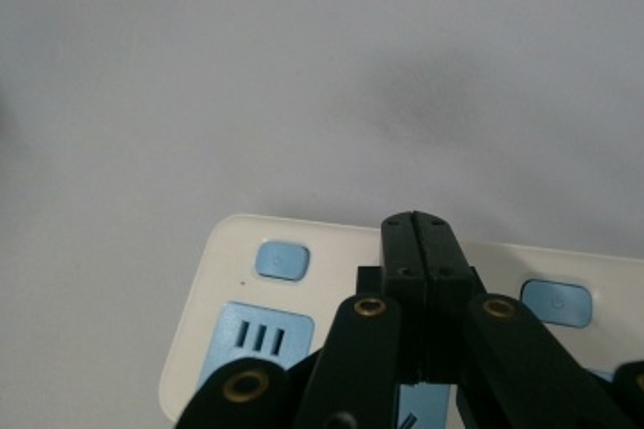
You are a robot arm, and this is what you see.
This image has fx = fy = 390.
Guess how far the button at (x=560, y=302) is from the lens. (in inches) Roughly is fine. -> around 4 in
